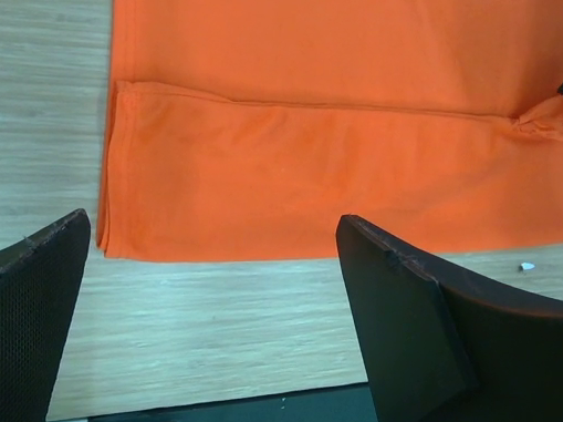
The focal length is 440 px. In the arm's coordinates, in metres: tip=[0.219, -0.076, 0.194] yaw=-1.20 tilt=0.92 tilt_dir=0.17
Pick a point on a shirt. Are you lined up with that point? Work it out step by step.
Shirt: at (314, 64)
Where the gripper would land if it went straight down: (159, 194)
Gap right in the picture ~ 0.126 m
Gap up in the picture ~ 0.104 m
Picture right, in the arm's axes = (cos(yaw), sin(yaw)) = (cos(-1.20), sin(-1.20)) = (0.362, -0.932)
Picture up, in the arm's axes = (-sin(yaw), cos(yaw)) = (0.932, 0.362)
Move = gap right * picture right + gap up * picture up = 0.126 * (0.362, -0.932) + 0.104 * (0.932, 0.362) = (0.143, -0.080) m
New position = tip + move = (0.219, -0.076) + (0.143, -0.080) = (0.362, -0.156) m
Length of the move = sqrt(0.143**2 + (-0.080)**2) = 0.164 m
Lined up (within 0.02 m)? 0.164 >= 0.02, so no
